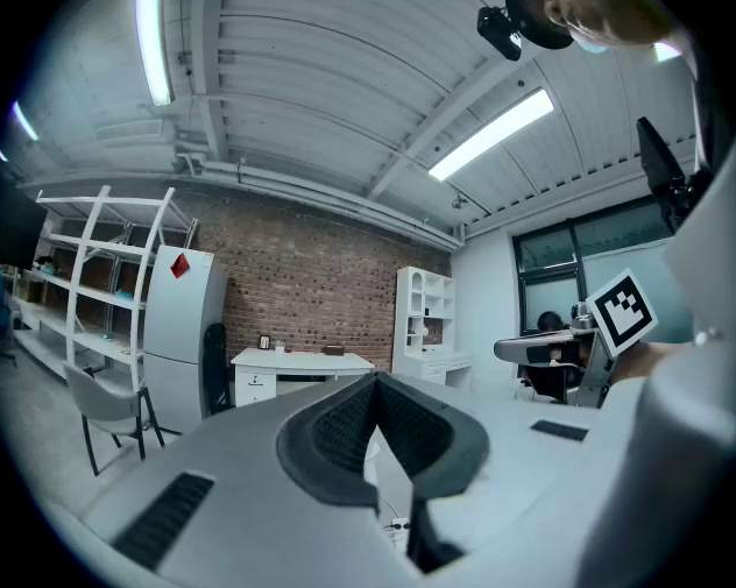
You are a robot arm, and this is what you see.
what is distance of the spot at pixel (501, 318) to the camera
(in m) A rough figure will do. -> 2.1 m
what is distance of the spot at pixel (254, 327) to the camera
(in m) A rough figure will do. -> 1.7 m
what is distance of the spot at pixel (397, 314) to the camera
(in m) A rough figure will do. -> 2.3 m
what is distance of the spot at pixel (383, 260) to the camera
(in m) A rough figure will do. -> 2.4 m
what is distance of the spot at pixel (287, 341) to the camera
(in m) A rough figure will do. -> 1.8 m
